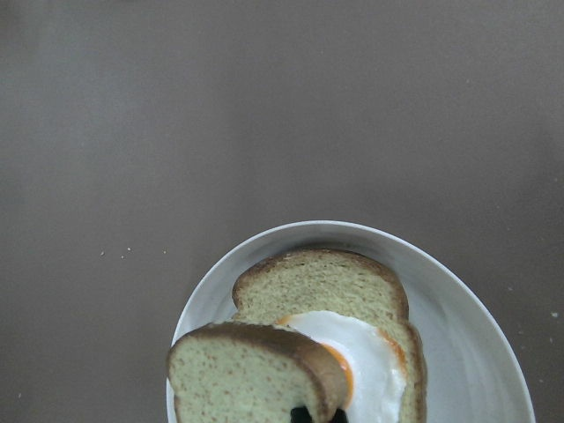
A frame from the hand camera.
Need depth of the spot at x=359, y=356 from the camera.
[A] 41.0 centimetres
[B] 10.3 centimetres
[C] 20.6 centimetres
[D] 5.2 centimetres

[C] 20.6 centimetres

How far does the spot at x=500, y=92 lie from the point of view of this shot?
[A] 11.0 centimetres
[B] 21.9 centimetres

[B] 21.9 centimetres

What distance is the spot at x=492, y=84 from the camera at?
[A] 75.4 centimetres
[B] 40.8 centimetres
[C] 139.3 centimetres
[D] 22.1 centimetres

[D] 22.1 centimetres

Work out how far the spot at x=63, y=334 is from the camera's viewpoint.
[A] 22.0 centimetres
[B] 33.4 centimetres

[B] 33.4 centimetres

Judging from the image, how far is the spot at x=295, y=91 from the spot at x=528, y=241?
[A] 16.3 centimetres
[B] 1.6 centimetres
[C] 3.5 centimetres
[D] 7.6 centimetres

[A] 16.3 centimetres

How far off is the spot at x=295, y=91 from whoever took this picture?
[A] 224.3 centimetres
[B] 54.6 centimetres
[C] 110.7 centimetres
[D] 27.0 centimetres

[D] 27.0 centimetres

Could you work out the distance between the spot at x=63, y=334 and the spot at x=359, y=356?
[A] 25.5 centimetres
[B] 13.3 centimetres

[A] 25.5 centimetres

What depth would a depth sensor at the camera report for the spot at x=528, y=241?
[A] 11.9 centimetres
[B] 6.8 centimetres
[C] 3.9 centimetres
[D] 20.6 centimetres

[D] 20.6 centimetres

